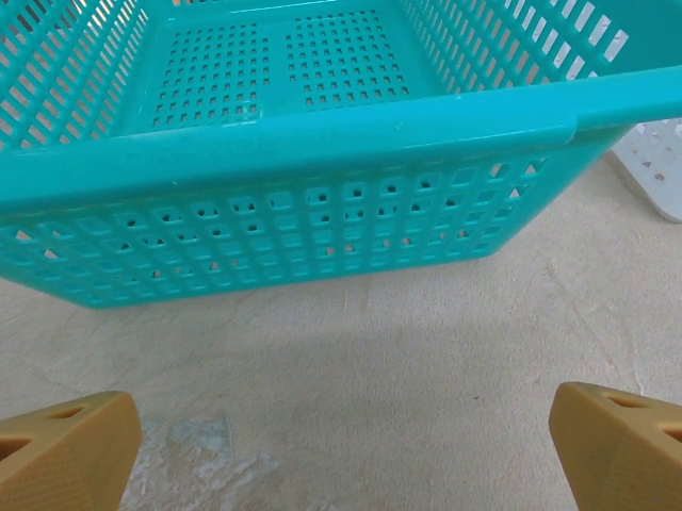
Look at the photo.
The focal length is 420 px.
measured fingertip distance to the white basket at 650,151: 22.0 cm
TCP correction for the teal basket at 197,148: 2.9 cm to the left and 5.4 cm up
depth reading for the teal basket at 197,148: 8.4 cm
